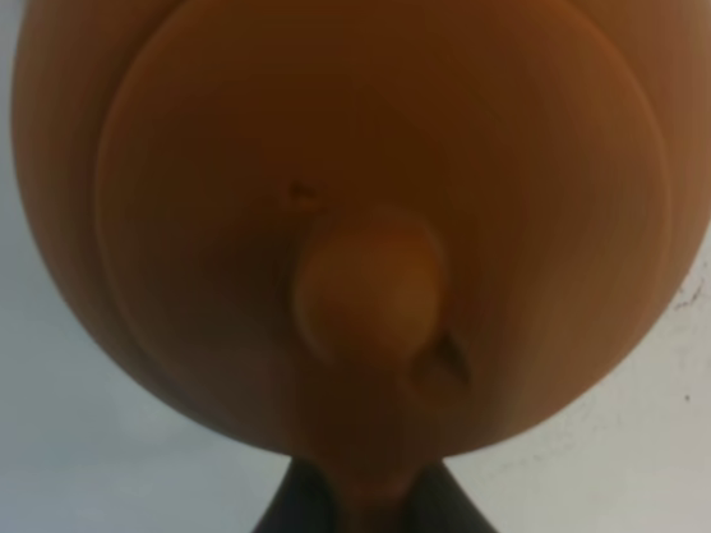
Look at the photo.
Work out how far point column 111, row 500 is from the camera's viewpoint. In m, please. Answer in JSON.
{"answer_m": 0.189}
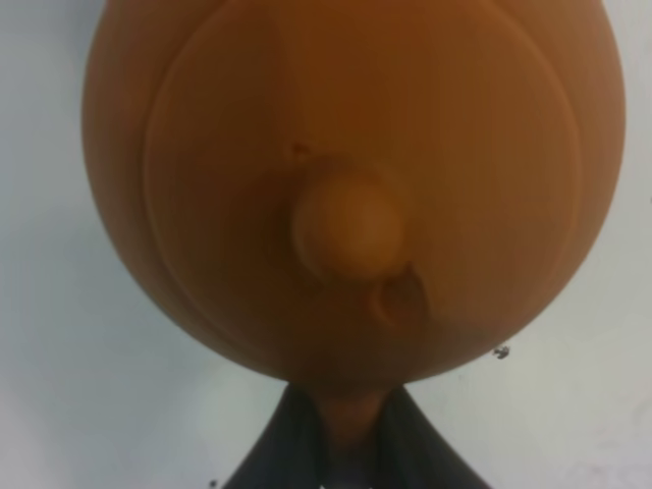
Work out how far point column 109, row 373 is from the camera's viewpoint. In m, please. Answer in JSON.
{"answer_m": 0.228}
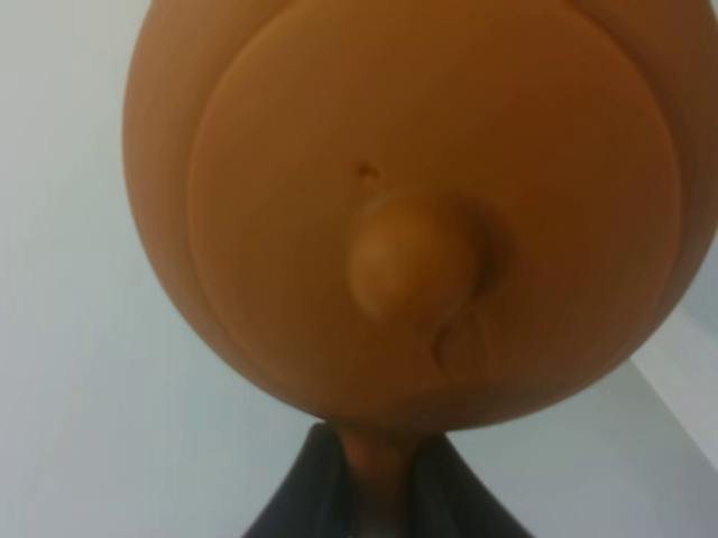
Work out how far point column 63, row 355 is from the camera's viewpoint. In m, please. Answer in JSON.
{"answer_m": 0.284}
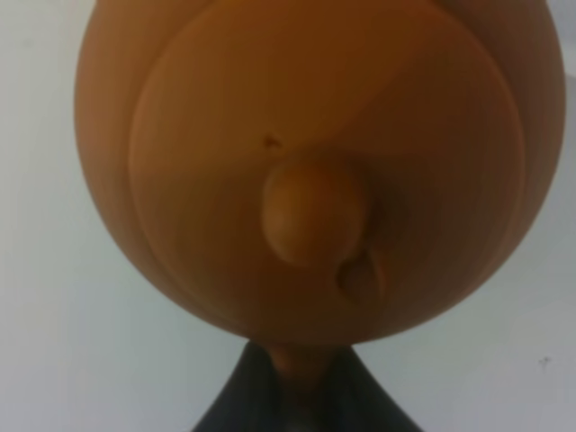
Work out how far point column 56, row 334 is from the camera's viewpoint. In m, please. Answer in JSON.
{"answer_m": 0.245}
